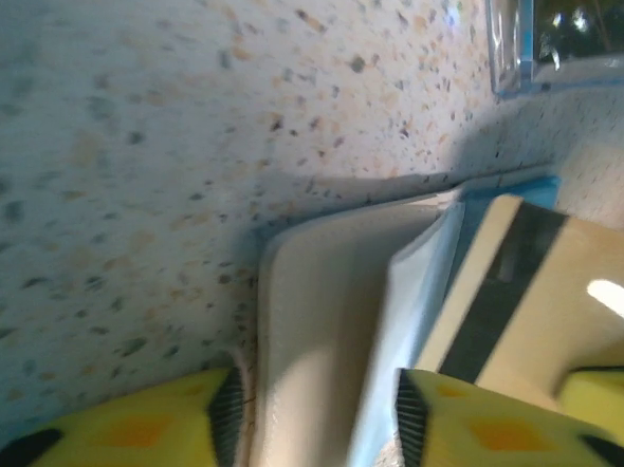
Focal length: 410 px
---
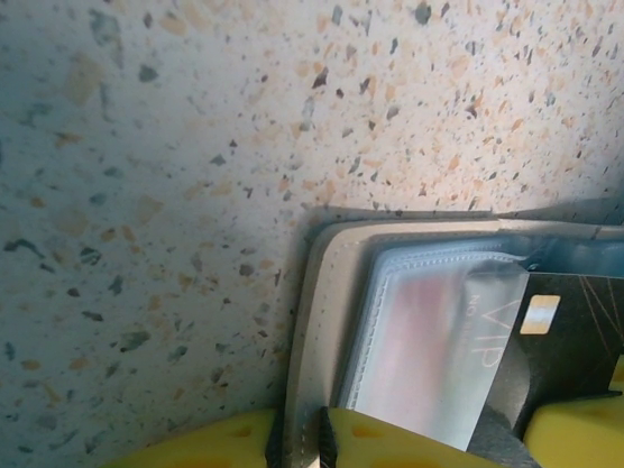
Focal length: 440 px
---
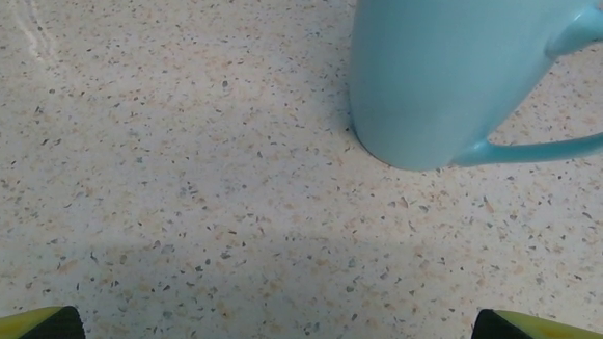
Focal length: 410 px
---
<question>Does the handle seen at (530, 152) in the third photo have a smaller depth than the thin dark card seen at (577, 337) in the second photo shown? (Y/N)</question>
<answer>N</answer>
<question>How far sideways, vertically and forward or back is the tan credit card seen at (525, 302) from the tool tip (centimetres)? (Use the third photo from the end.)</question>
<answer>right by 5.9; up by 0.3; forward by 3.1</answer>
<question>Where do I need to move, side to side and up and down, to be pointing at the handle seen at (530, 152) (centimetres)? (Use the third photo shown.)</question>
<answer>right by 10.7; up by 0.8</answer>
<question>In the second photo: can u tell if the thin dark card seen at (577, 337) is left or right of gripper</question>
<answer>right</answer>
